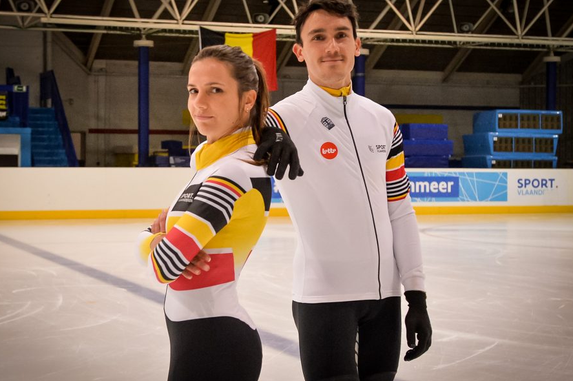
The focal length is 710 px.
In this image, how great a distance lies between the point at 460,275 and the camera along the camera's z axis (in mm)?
6952

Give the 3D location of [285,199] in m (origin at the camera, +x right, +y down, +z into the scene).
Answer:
(0.00, 0.03, 2.18)

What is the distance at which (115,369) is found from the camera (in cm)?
374

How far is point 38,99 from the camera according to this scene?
21947 mm

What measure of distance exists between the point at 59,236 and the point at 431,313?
7069 mm

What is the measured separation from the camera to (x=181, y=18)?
15.5 metres

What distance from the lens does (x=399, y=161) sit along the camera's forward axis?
90.0 inches

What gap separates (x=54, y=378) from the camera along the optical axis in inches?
141

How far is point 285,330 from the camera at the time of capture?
4688mm

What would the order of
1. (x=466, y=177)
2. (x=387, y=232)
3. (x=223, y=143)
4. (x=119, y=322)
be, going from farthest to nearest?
(x=466, y=177) → (x=119, y=322) → (x=387, y=232) → (x=223, y=143)

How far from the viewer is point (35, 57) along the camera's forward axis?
71.4ft

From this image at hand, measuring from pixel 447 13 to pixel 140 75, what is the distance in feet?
35.5

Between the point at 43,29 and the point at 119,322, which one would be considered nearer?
the point at 119,322

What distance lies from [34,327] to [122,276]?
88.3 inches

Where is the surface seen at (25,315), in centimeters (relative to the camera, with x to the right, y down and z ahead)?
(-189, 90, 510)

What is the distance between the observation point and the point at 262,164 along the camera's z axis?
1742 mm

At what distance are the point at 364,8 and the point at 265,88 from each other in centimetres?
2151

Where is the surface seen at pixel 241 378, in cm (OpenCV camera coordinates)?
(-11, 44, 167)

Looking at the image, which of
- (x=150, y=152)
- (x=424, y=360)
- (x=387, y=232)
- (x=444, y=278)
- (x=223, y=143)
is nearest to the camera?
(x=223, y=143)

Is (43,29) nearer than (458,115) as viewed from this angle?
Yes

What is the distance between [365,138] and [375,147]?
1.6 inches

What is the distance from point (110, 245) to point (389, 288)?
7982mm

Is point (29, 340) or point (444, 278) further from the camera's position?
point (444, 278)
